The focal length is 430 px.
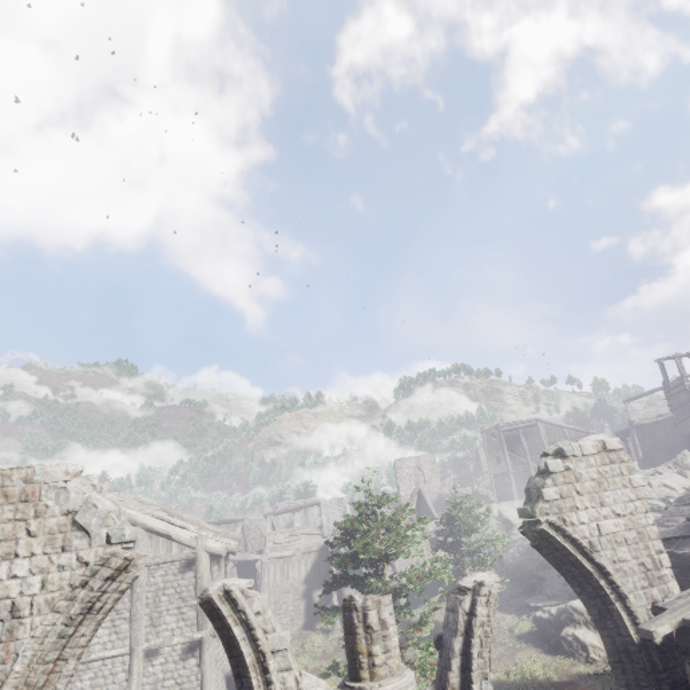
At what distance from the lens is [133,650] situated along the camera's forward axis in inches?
639

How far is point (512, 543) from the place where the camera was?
3595 centimetres

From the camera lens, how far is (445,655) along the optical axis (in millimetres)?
7947

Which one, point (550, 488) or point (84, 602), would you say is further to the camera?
point (550, 488)

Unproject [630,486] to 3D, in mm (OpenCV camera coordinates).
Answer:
(7019, 3489, 9879)

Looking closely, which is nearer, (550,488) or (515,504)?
(550,488)

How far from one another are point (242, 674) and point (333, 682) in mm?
17987

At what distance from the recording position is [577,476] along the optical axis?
9702 mm

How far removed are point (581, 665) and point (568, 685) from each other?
6.24 ft

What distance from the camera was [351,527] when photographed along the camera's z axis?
1551 centimetres

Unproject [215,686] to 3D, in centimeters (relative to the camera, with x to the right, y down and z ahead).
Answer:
(-469, 1274, 1599)

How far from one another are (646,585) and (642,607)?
1.63 ft

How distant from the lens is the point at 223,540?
19727 mm

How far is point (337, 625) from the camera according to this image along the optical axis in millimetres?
29208

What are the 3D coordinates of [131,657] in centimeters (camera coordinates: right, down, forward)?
(-776, 1158, 1616)

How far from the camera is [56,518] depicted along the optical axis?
25.6 feet

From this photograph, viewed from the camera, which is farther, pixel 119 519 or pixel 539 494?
pixel 539 494

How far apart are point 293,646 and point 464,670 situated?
25197mm

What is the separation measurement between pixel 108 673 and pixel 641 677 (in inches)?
686

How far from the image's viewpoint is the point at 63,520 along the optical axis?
25.6 feet

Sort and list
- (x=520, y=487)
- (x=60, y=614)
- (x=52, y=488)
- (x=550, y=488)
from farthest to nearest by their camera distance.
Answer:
(x=520, y=487) → (x=550, y=488) → (x=52, y=488) → (x=60, y=614)

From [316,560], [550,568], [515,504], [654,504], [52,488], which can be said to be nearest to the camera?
[52,488]

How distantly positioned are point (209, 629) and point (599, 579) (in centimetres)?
1432
